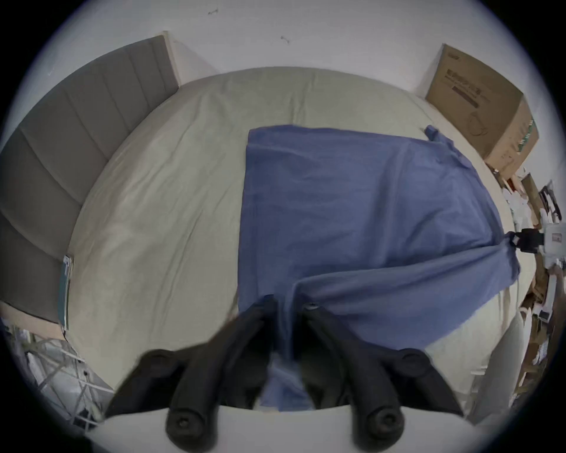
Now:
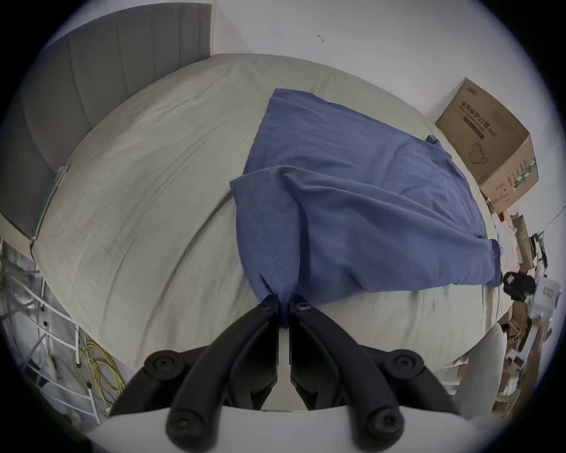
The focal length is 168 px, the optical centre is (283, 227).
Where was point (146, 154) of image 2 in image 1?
[141, 255]
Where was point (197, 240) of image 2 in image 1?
hidden
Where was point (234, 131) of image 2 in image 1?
[218, 211]
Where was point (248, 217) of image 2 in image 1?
hidden
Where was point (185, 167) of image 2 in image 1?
[182, 274]
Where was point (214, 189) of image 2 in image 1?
[217, 298]
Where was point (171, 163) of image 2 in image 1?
[168, 268]
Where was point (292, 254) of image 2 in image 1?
hidden
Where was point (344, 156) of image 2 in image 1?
[342, 214]
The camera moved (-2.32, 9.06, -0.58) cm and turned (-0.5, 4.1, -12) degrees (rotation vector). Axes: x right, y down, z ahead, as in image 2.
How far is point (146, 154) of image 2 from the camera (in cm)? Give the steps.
Match in image 1: (141, 255)
Lens distortion: too large to triangulate
Estimated depth ~ 15.9 cm
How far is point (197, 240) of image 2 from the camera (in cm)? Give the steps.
Match in image 1: hidden, so can't triangulate
Estimated depth ~ 12.8 cm
